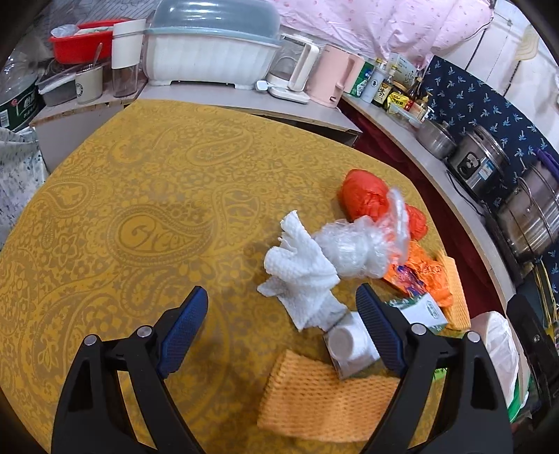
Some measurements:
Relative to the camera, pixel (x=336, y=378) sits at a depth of 5 in.
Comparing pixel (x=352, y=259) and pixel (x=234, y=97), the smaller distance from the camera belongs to pixel (x=352, y=259).
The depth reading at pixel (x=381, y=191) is 9 in.
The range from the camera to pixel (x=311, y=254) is 6 in.
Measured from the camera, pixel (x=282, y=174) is 12 in away.
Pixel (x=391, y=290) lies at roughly 9 in from the camera.
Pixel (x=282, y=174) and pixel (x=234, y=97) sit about 14 in from each other.
